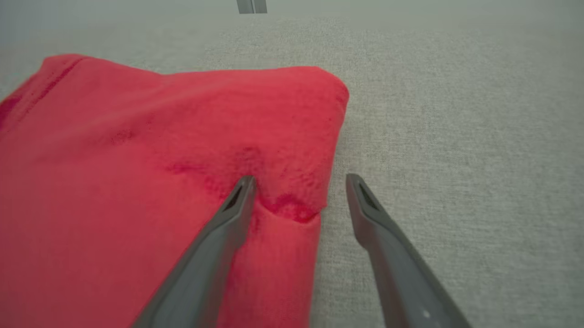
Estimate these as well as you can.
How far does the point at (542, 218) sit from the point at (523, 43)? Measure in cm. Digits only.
22.0
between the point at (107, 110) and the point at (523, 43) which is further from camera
point at (523, 43)
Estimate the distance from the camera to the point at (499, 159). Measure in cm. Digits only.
13.1
